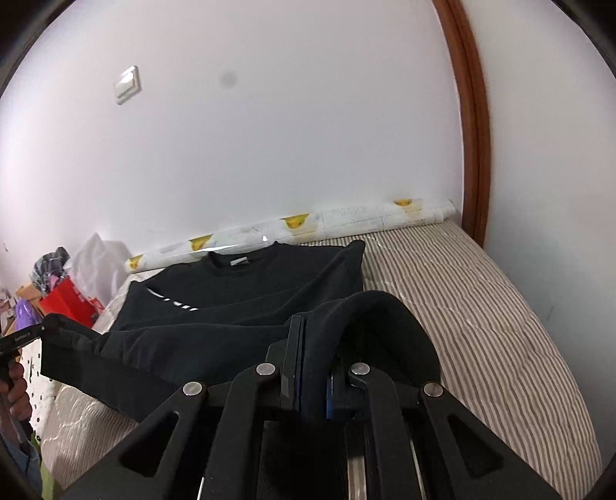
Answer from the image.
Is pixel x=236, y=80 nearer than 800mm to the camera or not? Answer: yep
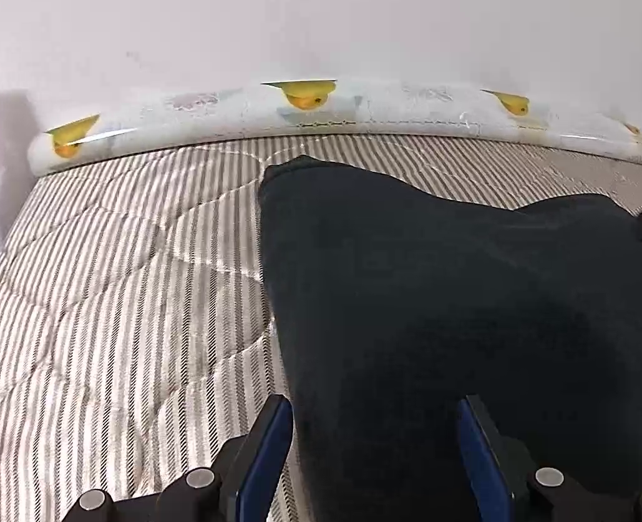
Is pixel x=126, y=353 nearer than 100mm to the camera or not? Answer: nope
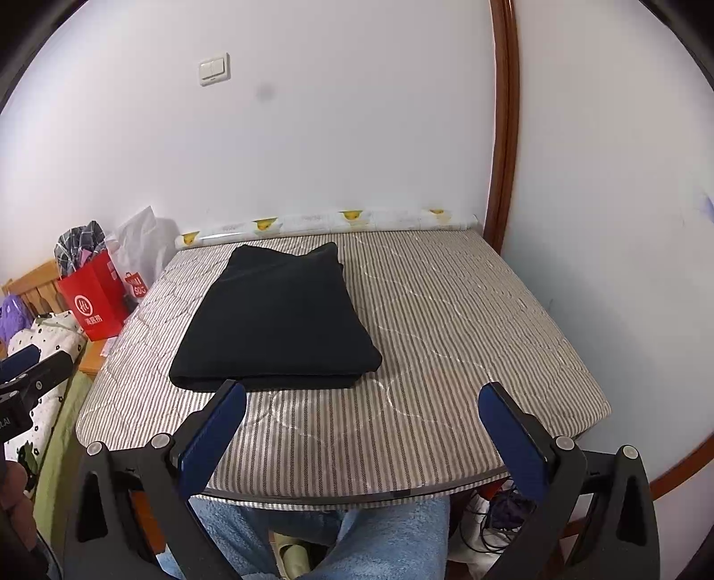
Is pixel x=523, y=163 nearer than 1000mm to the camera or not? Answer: yep
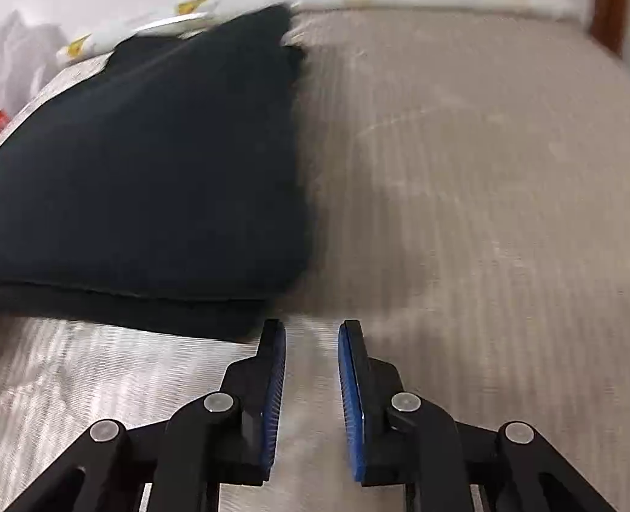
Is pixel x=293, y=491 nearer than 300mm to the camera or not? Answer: yep
